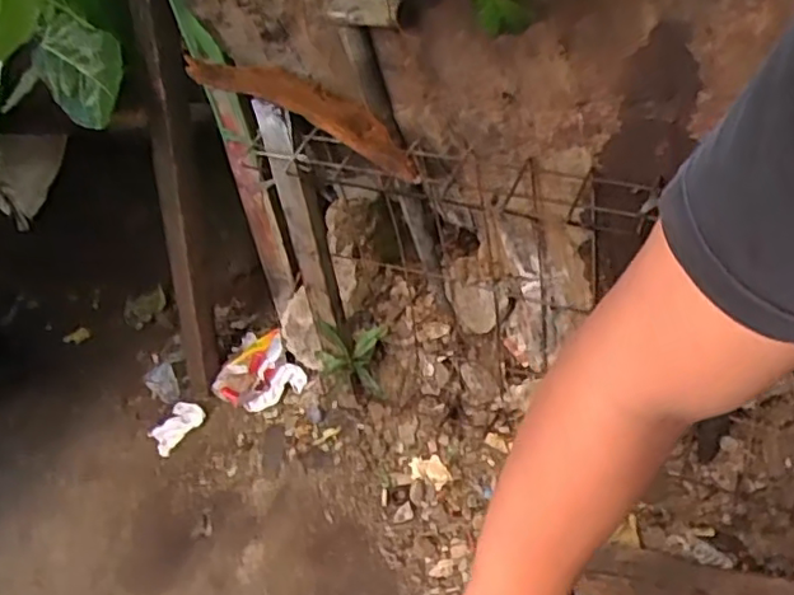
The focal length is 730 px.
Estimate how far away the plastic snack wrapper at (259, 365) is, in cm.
161.6
